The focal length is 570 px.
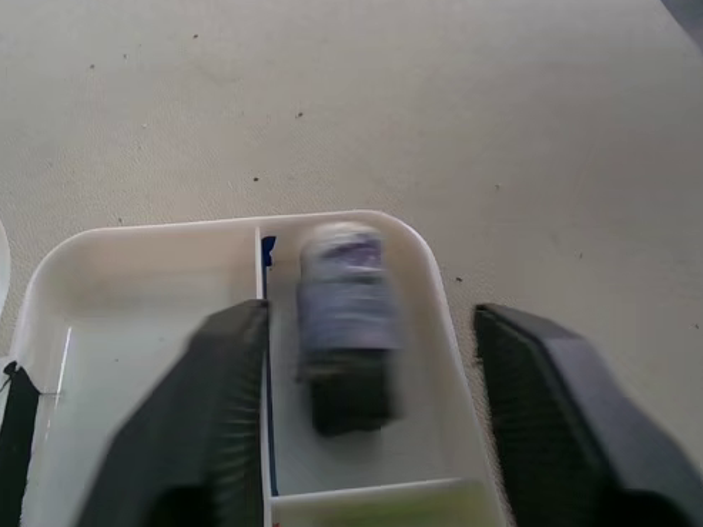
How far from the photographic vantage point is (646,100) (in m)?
0.180

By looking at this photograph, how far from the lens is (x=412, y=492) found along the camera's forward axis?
0.315 ft

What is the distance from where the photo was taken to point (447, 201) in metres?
0.153

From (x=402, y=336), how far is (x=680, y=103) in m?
0.125

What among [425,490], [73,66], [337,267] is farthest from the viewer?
[73,66]

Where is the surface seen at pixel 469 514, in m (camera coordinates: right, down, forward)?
(0.021, 0.045, 0.099)

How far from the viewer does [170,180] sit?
0.156 m

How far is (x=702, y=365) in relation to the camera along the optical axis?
4.88 inches

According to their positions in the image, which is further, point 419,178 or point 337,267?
point 419,178

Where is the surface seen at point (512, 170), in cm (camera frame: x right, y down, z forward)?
(4.5, -2.6, 16.0)

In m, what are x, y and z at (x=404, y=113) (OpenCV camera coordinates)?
(0.016, -0.046, 0.175)

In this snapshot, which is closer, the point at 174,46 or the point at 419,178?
the point at 419,178

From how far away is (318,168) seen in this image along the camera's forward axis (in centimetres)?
16.0

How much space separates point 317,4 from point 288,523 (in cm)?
18.1

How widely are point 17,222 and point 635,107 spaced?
0.600ft

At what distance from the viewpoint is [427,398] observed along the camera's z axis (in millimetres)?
117

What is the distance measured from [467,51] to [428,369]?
0.400 feet

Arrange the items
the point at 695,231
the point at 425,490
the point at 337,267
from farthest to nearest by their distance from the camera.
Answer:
1. the point at 695,231
2. the point at 337,267
3. the point at 425,490

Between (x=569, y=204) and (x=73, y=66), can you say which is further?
(x=73, y=66)

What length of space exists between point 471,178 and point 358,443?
8.2cm

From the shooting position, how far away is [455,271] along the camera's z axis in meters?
0.138

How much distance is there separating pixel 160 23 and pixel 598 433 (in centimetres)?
20.0

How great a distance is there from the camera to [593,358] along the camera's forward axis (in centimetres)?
7.8
